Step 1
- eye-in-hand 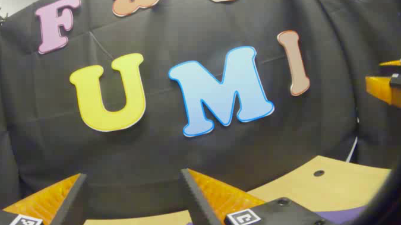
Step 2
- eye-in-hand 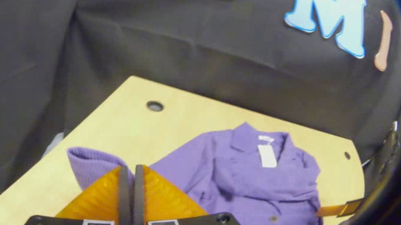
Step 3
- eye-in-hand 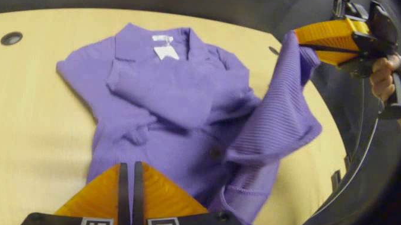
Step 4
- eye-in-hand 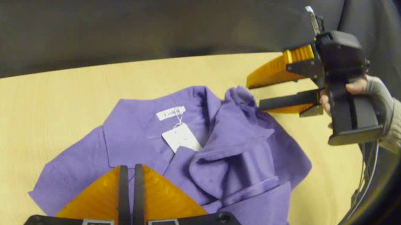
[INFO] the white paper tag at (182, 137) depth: 29 centimetres
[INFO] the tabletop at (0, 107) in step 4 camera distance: 19 centimetres
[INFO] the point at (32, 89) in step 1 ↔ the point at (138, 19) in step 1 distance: 69 centimetres
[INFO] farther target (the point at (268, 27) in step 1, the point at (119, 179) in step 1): the point at (268, 27) in step 1
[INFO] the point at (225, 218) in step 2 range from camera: 8 centimetres
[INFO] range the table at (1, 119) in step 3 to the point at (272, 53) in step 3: 83 centimetres
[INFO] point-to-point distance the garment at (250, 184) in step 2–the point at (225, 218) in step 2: 32 centimetres
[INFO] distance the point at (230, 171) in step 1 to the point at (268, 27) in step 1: 73 centimetres
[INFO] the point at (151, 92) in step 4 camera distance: 35 centimetres
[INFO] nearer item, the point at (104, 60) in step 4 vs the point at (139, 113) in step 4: the point at (139, 113) in step 4
